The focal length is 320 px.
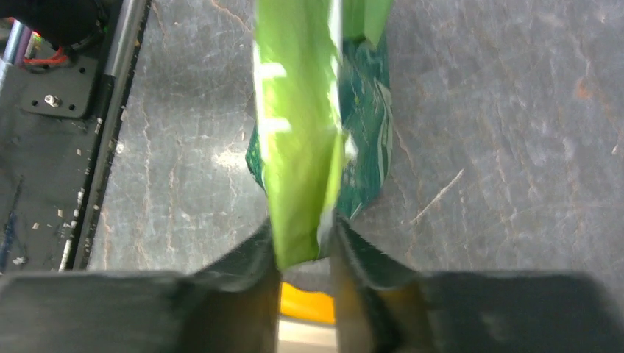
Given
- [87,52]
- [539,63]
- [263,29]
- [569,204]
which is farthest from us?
[87,52]

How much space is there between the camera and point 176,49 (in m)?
0.328

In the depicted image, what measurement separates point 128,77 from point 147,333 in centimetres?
36.4

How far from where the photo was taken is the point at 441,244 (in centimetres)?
27.6

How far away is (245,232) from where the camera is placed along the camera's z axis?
0.950 feet

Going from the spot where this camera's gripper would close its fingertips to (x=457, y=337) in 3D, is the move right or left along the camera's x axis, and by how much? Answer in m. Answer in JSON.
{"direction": "right", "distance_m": 0.016}

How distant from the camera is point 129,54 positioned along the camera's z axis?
0.333m

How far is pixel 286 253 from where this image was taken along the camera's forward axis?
104 millimetres

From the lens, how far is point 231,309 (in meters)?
0.050

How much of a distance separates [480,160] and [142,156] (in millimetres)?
321

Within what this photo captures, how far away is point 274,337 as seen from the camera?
4.12 inches

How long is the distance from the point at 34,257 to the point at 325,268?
0.275 meters

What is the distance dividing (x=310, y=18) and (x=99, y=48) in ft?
1.038

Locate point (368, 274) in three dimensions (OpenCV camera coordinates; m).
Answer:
(0.014, 0.023, 0.075)

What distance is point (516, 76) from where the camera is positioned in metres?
0.298

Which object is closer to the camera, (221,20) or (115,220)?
(115,220)

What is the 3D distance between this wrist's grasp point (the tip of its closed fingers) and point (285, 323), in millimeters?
89

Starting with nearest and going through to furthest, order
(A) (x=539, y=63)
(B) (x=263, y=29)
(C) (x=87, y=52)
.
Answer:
(B) (x=263, y=29)
(A) (x=539, y=63)
(C) (x=87, y=52)

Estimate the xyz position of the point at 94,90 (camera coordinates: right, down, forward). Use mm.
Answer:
(-220, -88, 319)

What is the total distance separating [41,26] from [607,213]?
52.5 cm

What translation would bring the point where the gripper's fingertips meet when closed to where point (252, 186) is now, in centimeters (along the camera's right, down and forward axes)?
(-5.3, -0.9, 14.8)

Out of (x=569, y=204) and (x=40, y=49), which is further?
(x=40, y=49)

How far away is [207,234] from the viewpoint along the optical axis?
292mm

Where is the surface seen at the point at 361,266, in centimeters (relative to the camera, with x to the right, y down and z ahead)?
(1.3, 2.3, 8.1)

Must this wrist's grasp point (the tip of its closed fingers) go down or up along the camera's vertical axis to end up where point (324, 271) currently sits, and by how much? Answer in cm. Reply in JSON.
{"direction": "down", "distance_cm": 6.6}

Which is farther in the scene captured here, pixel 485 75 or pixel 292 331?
pixel 485 75

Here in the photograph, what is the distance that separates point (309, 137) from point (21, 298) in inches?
3.23
